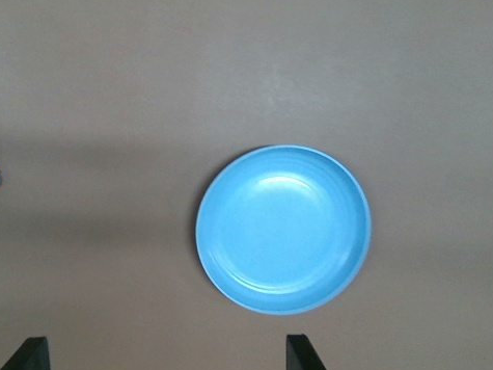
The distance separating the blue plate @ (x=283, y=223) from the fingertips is 32.7 centimeters.
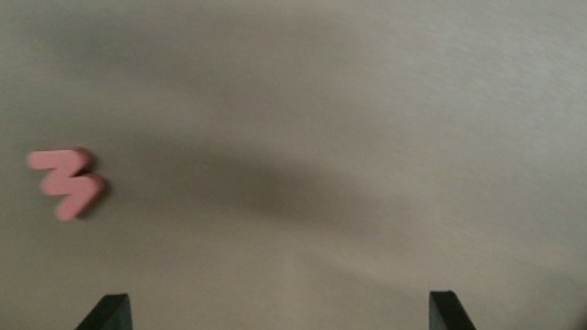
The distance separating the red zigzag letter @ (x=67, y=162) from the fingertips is 13.0 centimeters.
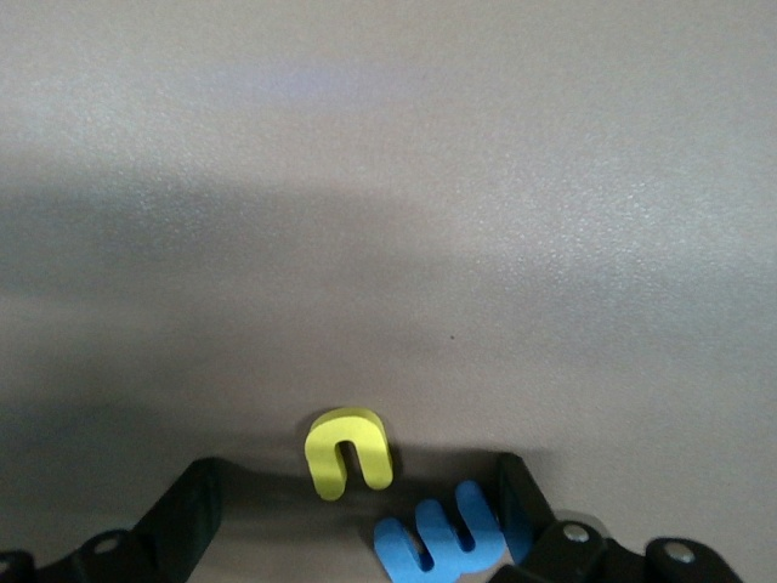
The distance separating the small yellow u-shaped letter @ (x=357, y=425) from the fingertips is 3.6 centimeters.
